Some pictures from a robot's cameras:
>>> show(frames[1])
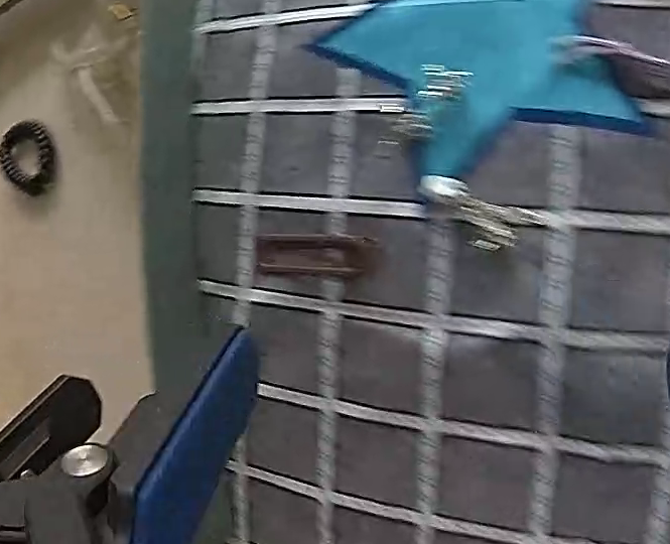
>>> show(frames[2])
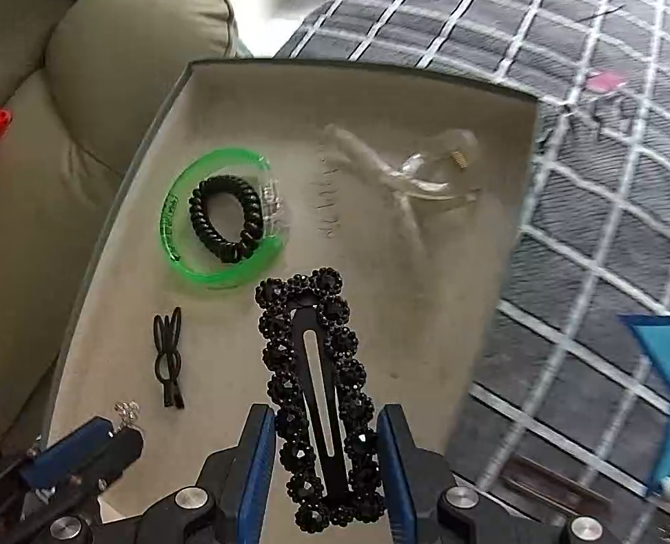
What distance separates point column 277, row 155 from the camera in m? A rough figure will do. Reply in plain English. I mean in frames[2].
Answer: The image puts point column 277, row 155 at a depth of 0.24 m.
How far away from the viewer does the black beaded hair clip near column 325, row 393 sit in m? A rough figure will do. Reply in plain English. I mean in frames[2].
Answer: The black beaded hair clip near column 325, row 393 has a depth from the camera of 0.12 m.
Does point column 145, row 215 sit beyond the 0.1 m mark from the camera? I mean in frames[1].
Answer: Yep.
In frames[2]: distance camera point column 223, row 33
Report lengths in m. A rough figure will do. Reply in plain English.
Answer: The distance between the camera and point column 223, row 33 comes out to 0.41 m.
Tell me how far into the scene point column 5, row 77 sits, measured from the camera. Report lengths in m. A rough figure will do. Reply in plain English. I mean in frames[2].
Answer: The z-distance from the camera to point column 5, row 77 is 0.61 m.
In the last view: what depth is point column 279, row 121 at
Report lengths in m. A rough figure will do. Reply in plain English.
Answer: Relative to the camera, point column 279, row 121 sits at a depth of 0.24 m.
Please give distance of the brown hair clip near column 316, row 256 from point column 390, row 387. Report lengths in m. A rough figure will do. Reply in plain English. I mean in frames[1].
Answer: The vector from the brown hair clip near column 316, row 256 to point column 390, row 387 has a length of 0.06 m.
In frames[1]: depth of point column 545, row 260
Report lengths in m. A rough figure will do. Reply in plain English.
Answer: The image puts point column 545, row 260 at a depth of 0.20 m.
